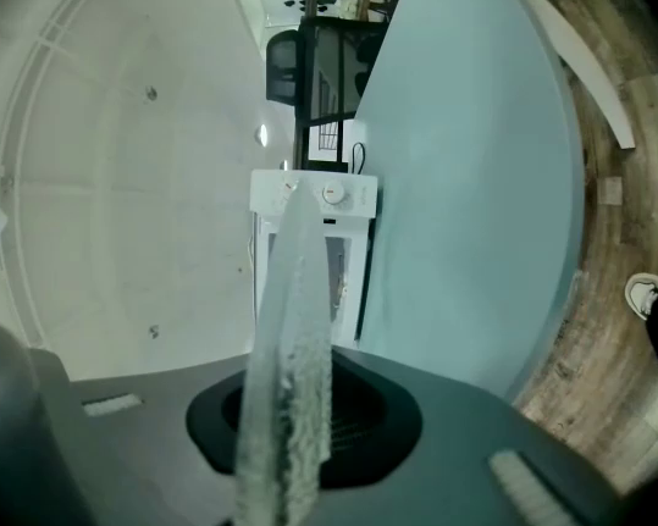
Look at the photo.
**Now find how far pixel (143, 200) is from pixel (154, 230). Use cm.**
49.2

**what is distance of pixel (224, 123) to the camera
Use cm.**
310.9

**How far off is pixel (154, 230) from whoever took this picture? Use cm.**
213.8

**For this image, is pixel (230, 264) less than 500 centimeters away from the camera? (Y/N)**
Y

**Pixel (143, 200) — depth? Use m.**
1.857

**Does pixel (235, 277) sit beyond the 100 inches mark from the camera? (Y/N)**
Y

